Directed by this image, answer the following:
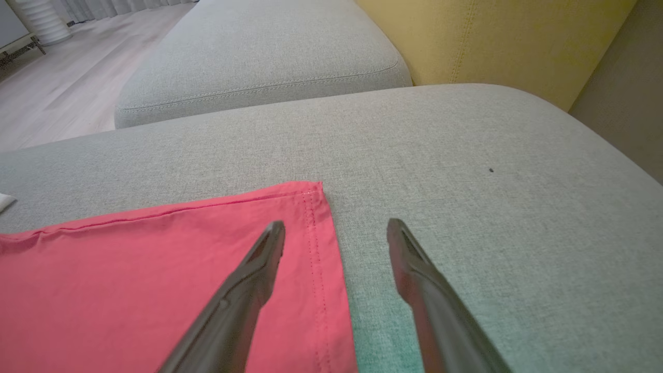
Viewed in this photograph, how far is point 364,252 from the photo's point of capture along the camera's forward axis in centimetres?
15.4

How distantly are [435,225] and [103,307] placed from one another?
19.9 centimetres

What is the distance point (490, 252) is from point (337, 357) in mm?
107

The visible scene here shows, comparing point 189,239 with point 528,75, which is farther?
point 528,75

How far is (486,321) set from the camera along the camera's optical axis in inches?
5.02

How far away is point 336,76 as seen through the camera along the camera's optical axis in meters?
0.43

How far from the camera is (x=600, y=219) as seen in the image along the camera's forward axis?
166mm

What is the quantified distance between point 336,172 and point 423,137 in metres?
0.09

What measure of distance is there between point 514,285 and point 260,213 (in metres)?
0.16

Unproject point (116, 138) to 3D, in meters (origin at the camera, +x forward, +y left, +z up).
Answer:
(0.267, 0.231, 0.074)

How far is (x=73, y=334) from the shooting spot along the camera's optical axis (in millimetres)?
125

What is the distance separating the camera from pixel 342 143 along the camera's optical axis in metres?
0.23

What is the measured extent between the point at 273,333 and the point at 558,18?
1.783 ft

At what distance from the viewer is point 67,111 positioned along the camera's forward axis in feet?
3.90

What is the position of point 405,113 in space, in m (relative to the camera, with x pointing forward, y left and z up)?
(0.264, -0.077, 0.097)

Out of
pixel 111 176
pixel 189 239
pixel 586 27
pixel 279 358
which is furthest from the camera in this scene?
pixel 586 27

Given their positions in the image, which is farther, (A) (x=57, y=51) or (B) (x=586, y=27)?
(A) (x=57, y=51)

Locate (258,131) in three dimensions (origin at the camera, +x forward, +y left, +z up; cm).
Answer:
(25.1, 7.3, 7.5)

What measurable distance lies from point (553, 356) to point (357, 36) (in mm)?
555

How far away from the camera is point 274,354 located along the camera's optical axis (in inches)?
4.73

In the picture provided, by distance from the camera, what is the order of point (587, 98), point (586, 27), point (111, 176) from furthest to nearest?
point (587, 98) > point (586, 27) > point (111, 176)

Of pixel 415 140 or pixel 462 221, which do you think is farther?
pixel 415 140

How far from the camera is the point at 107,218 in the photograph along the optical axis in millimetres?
175
